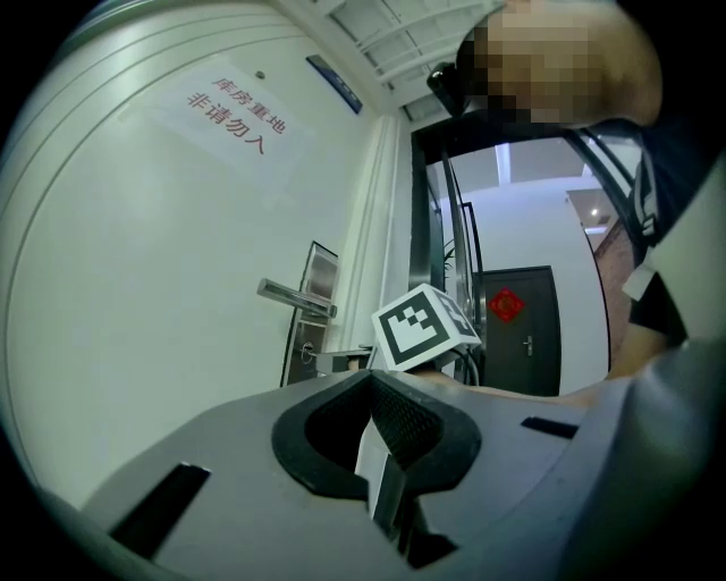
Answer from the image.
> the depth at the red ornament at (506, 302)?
326.0 centimetres
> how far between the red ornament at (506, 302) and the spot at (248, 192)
460.9 centimetres
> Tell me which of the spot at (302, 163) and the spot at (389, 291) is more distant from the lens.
the spot at (389, 291)
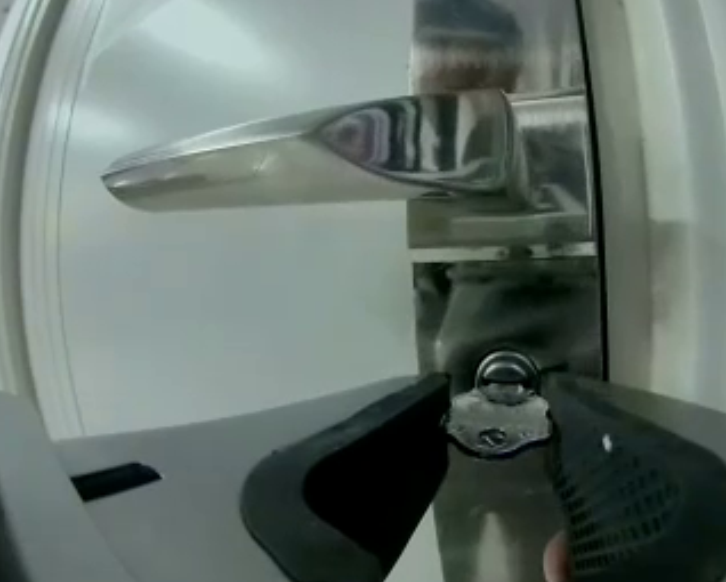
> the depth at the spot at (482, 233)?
11.2 centimetres
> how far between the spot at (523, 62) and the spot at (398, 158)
8.1 centimetres
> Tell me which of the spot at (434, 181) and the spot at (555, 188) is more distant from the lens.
the spot at (555, 188)
